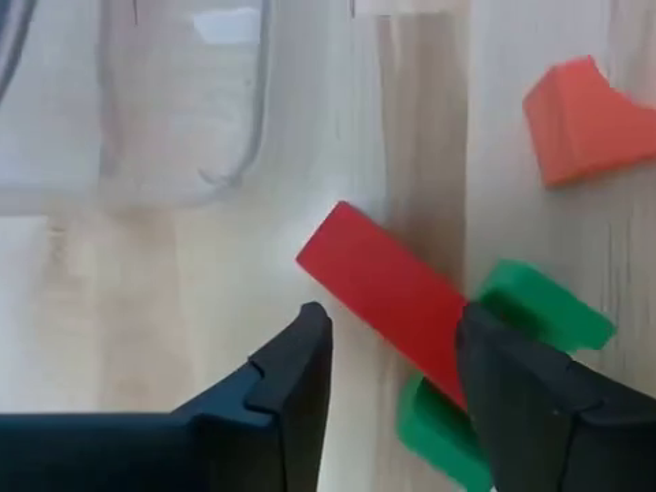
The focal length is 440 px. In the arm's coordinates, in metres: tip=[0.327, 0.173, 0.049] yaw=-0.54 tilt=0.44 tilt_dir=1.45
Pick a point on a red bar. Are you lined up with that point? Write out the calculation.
Red bar: at (387, 301)
Going straight down, the gripper lands at: (397, 322)
Gap right in the picture ≈ -0.004 m
Gap up in the picture ≈ 0.006 m
Picture right, in the arm's axes = (cos(yaw), sin(yaw)) = (cos(-0.54), sin(-0.54)) = (0.858, -0.514)
Picture up, in the arm's axes = (-sin(yaw), cos(yaw)) = (0.514, 0.858)
Move = gap right · picture right + gap up · picture up = -0.004 · (0.858, -0.514) + 0.006 · (0.514, 0.858) = (0.000, 0.007) m
Target = tip + move = (0.327, 0.173) + (0.000, 0.007) = (0.327, 0.180) m
Length of the move = √(0.000² + 0.007²) = 0.007 m
Lined up (within 0.02 m)? 0.007 < 0.02, so yes
